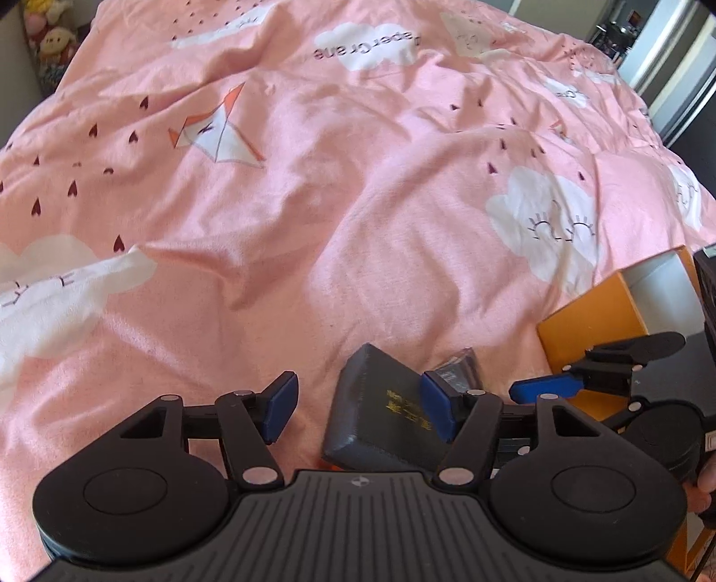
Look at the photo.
> Which of these two is further from the camera: point x=476, y=407, point x=209, y=143?
Options: point x=209, y=143 | point x=476, y=407
point x=209, y=143
> Report the depth value at point x=522, y=373.
Options: 54.1 centimetres | 5.1 centimetres | 24.7 centimetres | 11.2 centimetres
24.7 centimetres
> Would you say point x=496, y=344 lies more than 10 centimetres from where the camera is?
Options: Yes | No
Yes
> What is the direct line distance between point x=94, y=203 and point x=209, y=143?
Options: 11.7 centimetres | 26.6 centimetres | 17.7 centimetres | 40.0 centimetres
11.7 centimetres
> What is the distance between the camera and point x=94, y=203?
Options: 19.2 centimetres | 31.9 centimetres
19.2 centimetres
> Need depth of point x=165, y=134 from the camera.
Options: 24.4 centimetres | 16.4 centimetres | 36.3 centimetres | 54.0 centimetres
24.4 centimetres
> Give me the depth of point x=122, y=370.
Options: 25.5 centimetres | 6.4 centimetres | 12.8 centimetres
12.8 centimetres
